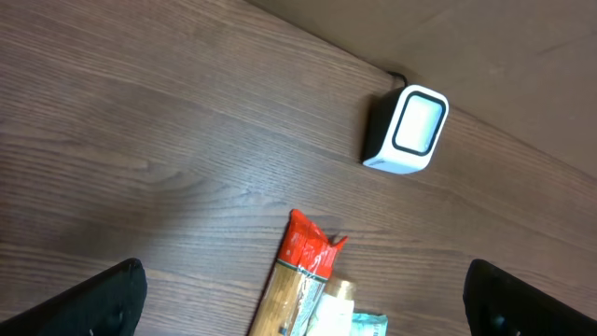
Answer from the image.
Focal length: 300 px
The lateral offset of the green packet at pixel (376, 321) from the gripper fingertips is 118 millimetres right.
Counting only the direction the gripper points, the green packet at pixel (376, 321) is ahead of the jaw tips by 241 millimetres.
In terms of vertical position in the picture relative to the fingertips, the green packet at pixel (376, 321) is further down.
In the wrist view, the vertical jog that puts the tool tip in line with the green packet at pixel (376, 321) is 341 millimetres down.
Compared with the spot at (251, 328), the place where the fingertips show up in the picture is higher.
